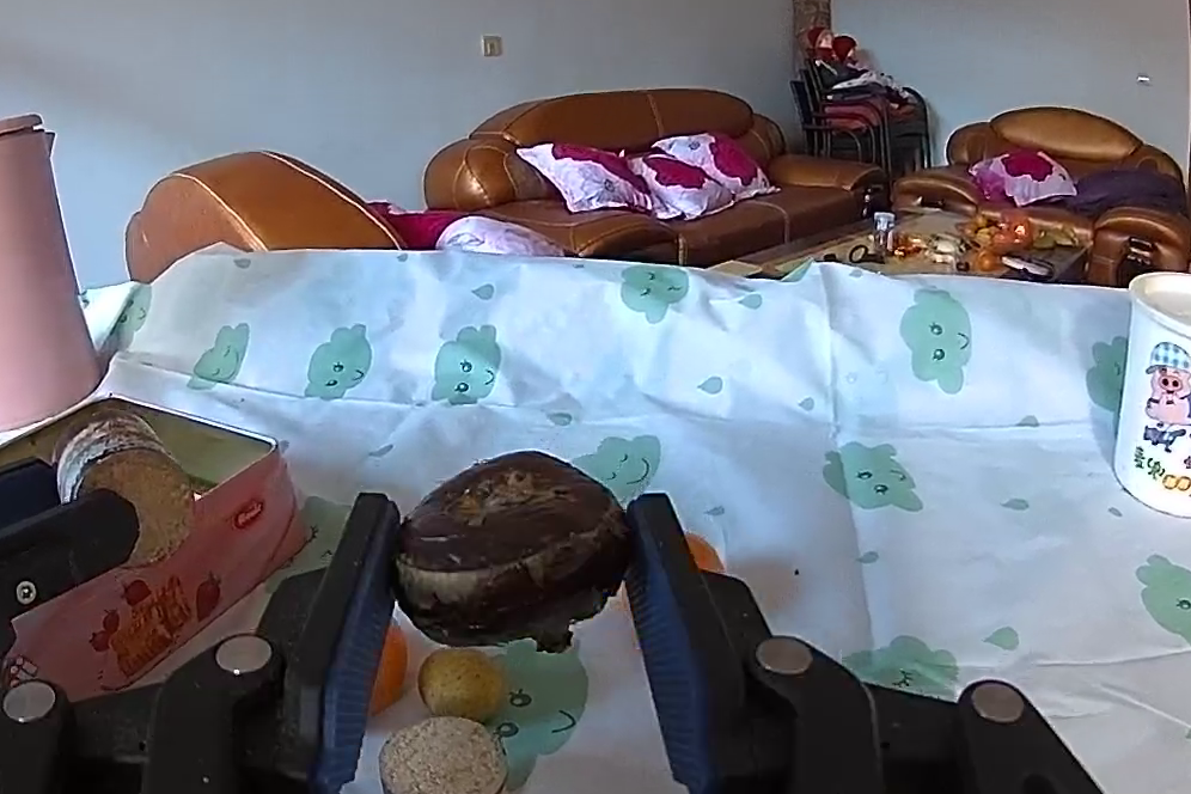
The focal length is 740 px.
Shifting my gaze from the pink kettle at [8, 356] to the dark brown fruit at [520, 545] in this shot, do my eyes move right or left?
right
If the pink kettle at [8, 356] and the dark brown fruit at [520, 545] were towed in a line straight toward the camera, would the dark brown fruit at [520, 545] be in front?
yes
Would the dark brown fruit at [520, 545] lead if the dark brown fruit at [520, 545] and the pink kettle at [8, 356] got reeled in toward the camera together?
yes
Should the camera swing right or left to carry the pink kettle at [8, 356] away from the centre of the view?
right
